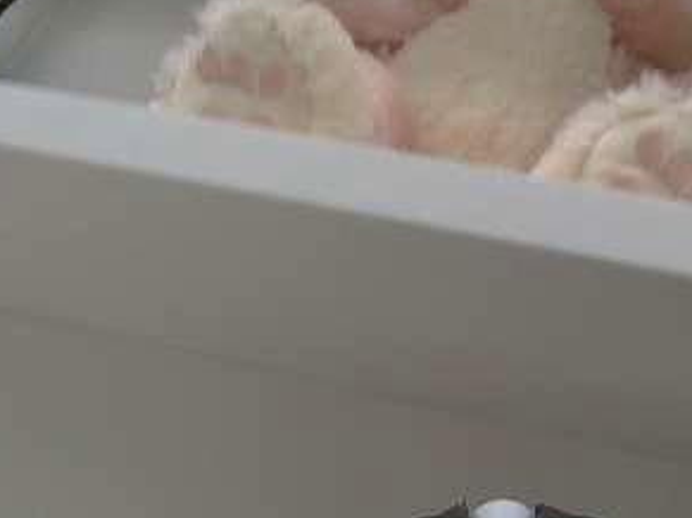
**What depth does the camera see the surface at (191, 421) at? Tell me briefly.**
Somewhere near 444 mm.

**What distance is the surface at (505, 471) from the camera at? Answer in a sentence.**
It's roughly 405 mm from the lens.

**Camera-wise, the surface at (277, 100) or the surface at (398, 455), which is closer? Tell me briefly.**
The surface at (277, 100), it seems.

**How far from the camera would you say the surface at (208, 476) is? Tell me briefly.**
435 mm, roughly.

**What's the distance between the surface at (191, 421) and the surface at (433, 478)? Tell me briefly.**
Somewhere around 118 mm.

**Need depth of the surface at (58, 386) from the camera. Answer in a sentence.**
It's about 464 mm away.

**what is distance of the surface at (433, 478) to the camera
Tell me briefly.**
412 mm, roughly.

